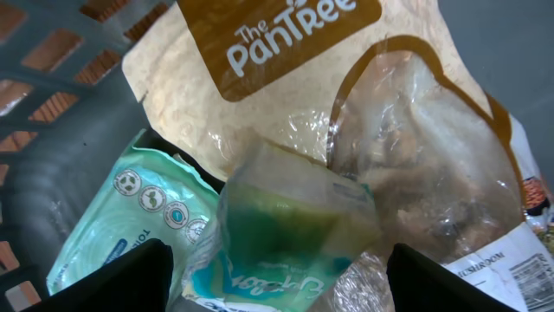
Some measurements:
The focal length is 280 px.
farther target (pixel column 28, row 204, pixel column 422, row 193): pixel column 28, row 204
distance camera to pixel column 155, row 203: 14.8 cm
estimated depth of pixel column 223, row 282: 9.1 cm
